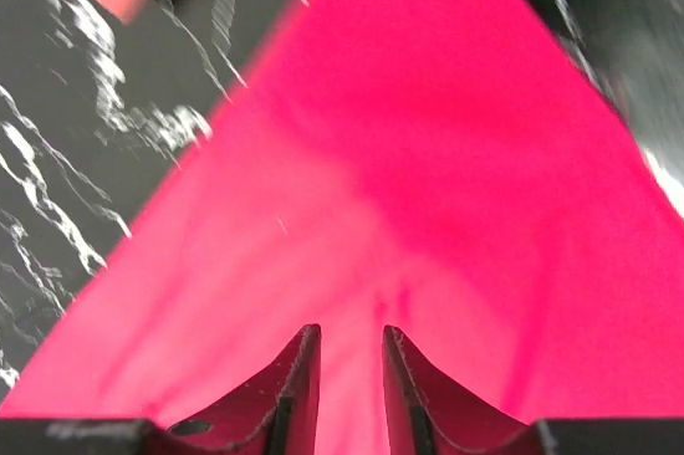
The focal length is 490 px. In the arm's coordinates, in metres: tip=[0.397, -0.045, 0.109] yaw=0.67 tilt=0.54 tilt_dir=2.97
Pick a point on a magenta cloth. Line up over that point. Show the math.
Magenta cloth: pixel (415, 170)
Where the gripper would land: (428, 224)
Error right in the image ≈ -0.007 m
Error up in the image ≈ 0.026 m
Image right, in the arm's axes = (cos(yaw), sin(yaw)) = (cos(0.67), sin(0.67)) = (0.784, 0.621)
Image up, in the arm's axes = (-sin(yaw), cos(yaw)) = (-0.621, 0.784)
Move = error right * image right + error up * image up = -0.007 * (0.784, 0.621) + 0.026 * (-0.621, 0.784) = (-0.022, 0.016) m
New position = tip + move = (0.397, -0.045) + (-0.022, 0.016) = (0.375, -0.029) m
Distance to move = sqrt((-0.022)^2 + 0.016^2) = 0.027 m
Already lined up (within 0.02 m)? 0.027 >= 0.02, so no
